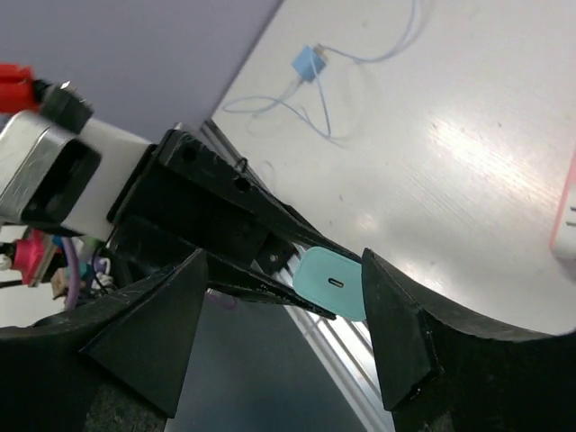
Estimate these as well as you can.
**Sweeping a vertical line from the image's left edge toward its right, would it reach the pink power strip before the plug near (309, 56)?**
no

**In the image, which direction should the plug be nudged to increase its distance from the pink power strip, right or left?**
left

**Which statement about distance from the camera is false: the plug is nearer or the pink power strip is nearer?**
the plug is nearer

